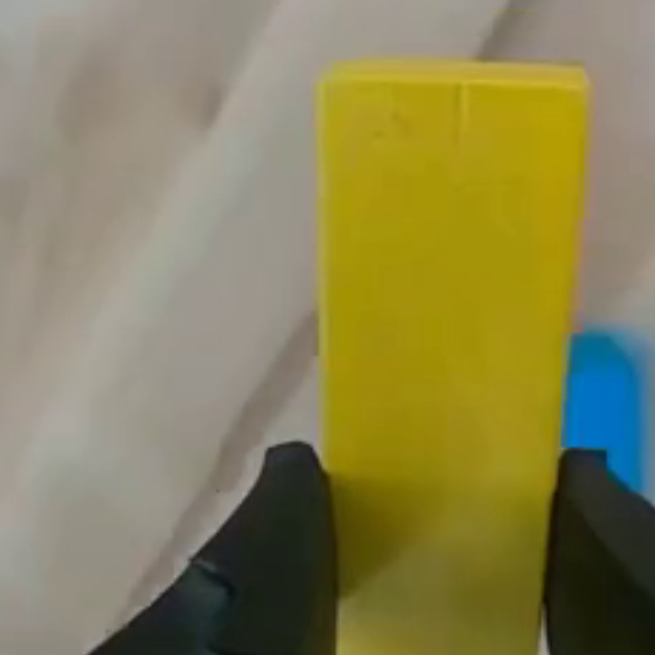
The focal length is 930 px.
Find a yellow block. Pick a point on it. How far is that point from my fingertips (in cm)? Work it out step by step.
Where the fingertips would meet: pixel (449, 491), depth ~ 11.0 cm
Yellow block: pixel (454, 138), depth ~ 8.2 cm
Ahead = object depth - fingertip depth = 8.2 - 11.0 = -2.8 cm
Right of the fingertips ~ -0.2 cm
Down from the fingertips ~ -3.6 cm
Straight-line distance = sqrt(ahead**2 + right**2 + down**2) = sqrt((-2.8)**2 + (-0.2)**2 + (-3.6)**2) = 4.6 cm
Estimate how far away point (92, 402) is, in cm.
20.2
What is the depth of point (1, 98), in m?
0.188
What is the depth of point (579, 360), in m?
0.177
